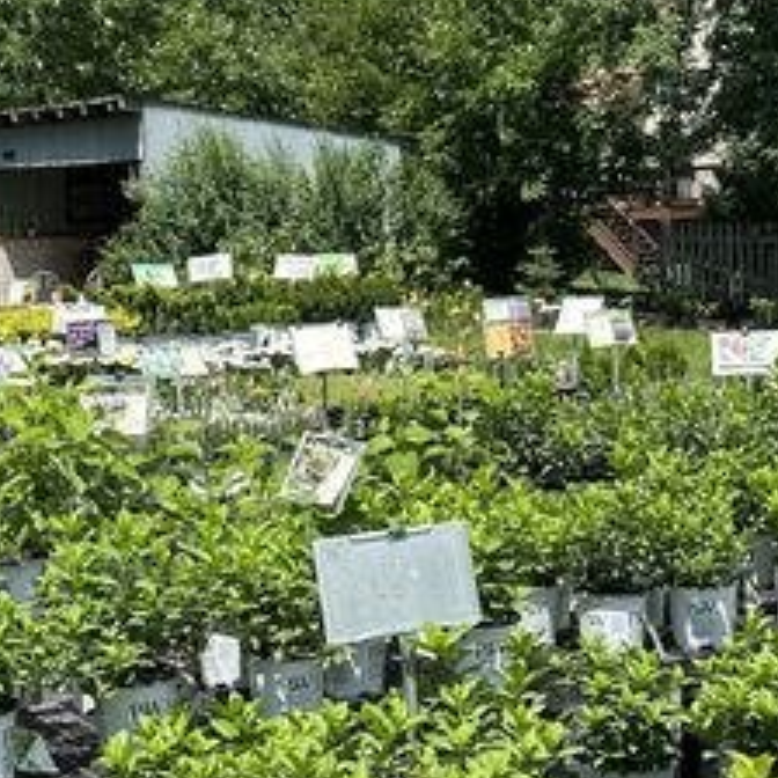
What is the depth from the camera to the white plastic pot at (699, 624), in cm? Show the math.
Edges: (702, 586), (702, 654)
True size parallel to the image plane ≈ 14.7 cm
Size in the image = 654 − 586 = 68 px
Focal length ≈ 1630 px
Depth = focal length × true size ÷ size in the image = 1630 × 14.7 ÷ 68 = 352.4 cm
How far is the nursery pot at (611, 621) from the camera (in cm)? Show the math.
Edges: (574, 620), (649, 620)
True size parallel to the image plane ≈ 15.8 cm
Size in the image = 649 − 574 = 75 px
Depth = focal length × true size ÷ size in the image = 1630 × 15.8 ÷ 75 = 343.4 cm
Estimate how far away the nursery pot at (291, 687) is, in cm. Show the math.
Edges: (250, 684), (324, 684)
True size parallel to the image plane ≈ 14.3 cm
Size in the image = 324 − 250 = 74 px
Depth = focal length × true size ÷ size in the image = 1630 × 14.3 ÷ 74 = 315.0 cm
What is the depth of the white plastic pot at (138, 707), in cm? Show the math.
Edges: (95, 719), (181, 683)
True size parallel to the image plane ≈ 17.3 cm
Size in the image = √((181 − 95)² + (719 − 683)²) = 93 px
Depth = focal length × true size ÷ size in the image = 1630 × 17.3 ÷ 93 = 303.2 cm
